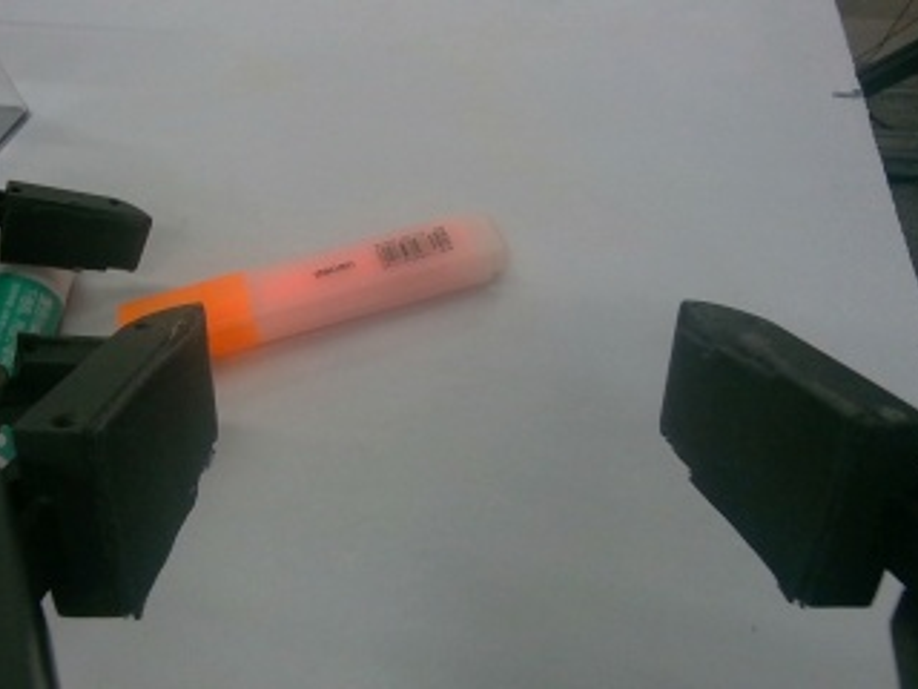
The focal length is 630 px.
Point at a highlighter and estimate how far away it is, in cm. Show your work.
Location: (271, 302)
Edge pixels: (305, 258), (324, 324)
Size in pixels = sqrt((324 - 305)^2 + (324 - 258)^2) = 69 px
True size ≈ 2.2 cm
Depth = focal length * true size / size in pixels = 630 * 2.2 / 69 = 20.1 cm
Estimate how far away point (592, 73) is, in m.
0.265
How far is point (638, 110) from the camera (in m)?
0.248
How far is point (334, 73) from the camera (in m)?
0.282
